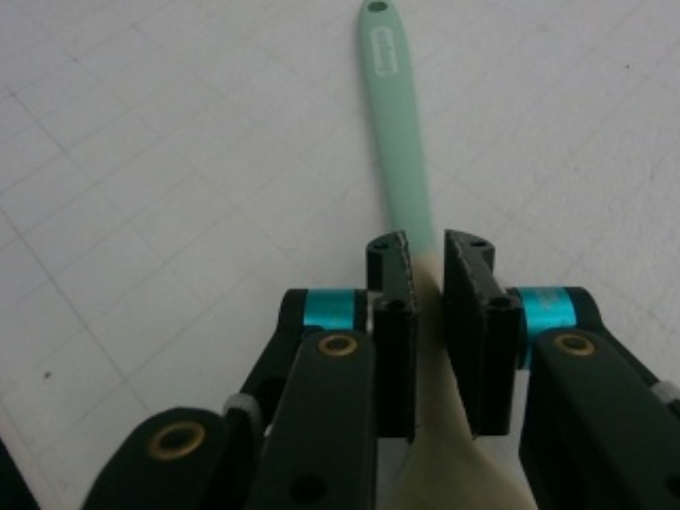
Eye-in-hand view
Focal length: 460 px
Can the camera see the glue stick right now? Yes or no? no
